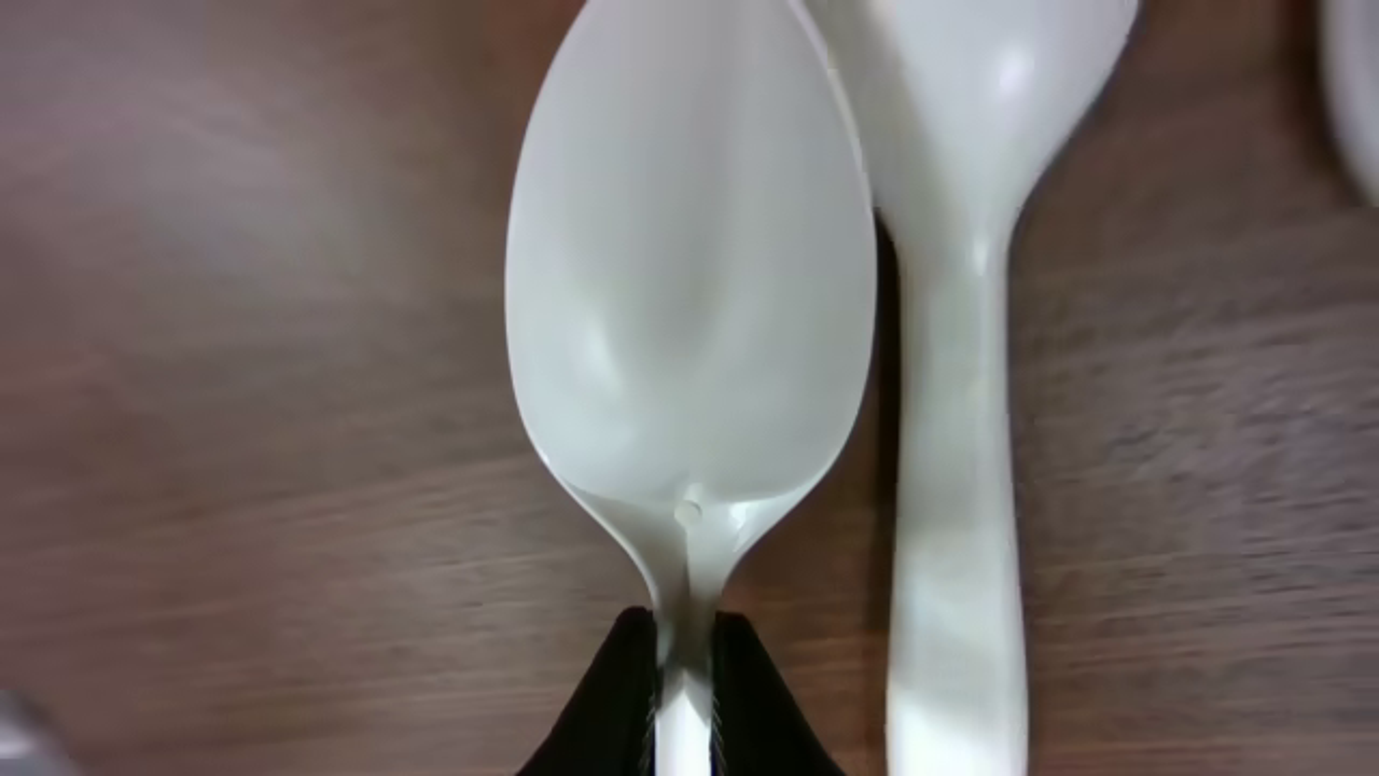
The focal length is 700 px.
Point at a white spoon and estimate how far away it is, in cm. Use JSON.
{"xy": [692, 233], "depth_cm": 8.2}
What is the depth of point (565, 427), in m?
0.092
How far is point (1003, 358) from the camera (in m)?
0.089
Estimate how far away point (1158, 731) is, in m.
0.114
